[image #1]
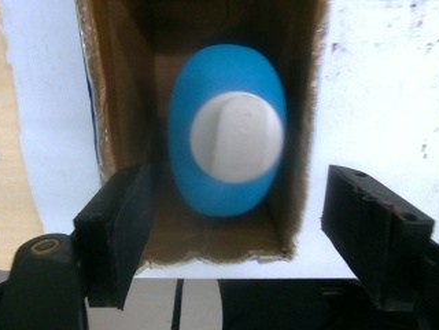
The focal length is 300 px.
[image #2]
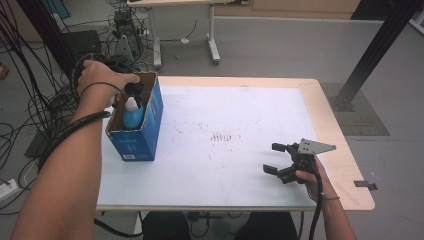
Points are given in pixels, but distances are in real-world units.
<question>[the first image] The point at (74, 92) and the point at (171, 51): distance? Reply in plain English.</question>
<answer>It's about 0.117 m.</answer>
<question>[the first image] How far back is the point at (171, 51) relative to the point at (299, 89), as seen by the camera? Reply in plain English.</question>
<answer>Close to 0.146 m.</answer>
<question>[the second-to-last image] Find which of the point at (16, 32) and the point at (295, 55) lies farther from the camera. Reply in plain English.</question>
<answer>I'd go with the point at (16, 32).</answer>
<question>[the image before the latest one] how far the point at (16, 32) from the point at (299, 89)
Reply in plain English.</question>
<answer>That's roughly 0.308 m.</answer>
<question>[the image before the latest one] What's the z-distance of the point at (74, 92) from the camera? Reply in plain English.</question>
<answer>The point at (74, 92) sits about 0.317 m away.</answer>
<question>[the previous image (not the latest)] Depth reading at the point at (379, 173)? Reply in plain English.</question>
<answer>I'd say 0.339 m.</answer>
